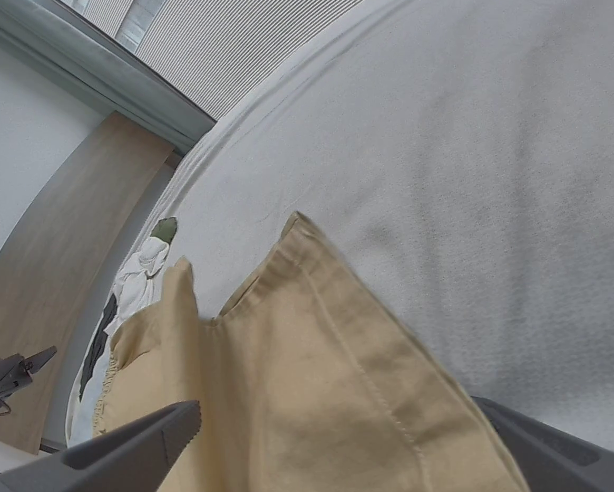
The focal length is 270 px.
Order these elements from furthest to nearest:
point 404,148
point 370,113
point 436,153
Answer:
point 370,113
point 404,148
point 436,153

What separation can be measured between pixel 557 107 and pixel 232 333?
22.0cm

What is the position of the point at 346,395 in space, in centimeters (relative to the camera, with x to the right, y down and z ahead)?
(1.5, 5.7, 9.5)

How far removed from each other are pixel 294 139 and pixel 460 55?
0.613 feet

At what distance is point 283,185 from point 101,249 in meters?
1.086

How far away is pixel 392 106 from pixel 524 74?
0.315ft

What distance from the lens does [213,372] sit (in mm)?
155

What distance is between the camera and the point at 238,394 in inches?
5.44

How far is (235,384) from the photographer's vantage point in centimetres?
14.3

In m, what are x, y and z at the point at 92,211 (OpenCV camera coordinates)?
(-0.903, -0.158, 0.988)

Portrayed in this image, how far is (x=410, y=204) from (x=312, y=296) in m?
0.067

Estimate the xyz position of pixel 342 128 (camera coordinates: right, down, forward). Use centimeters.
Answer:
(3.0, -10.2, 22.7)

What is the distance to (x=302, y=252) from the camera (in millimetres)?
159

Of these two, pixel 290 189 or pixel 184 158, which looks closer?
pixel 290 189

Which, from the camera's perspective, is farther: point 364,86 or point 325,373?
point 364,86

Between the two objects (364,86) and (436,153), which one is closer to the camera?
(436,153)

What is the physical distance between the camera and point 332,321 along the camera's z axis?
0.397 feet

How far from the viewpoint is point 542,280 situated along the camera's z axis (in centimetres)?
6.6

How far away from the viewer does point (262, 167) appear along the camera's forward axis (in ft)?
1.068

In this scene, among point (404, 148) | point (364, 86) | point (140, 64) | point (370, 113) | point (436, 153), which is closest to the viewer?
point (436, 153)

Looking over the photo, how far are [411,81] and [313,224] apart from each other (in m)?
0.141

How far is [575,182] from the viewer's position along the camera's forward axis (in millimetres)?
70

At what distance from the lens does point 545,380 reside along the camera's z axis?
5.3 centimetres
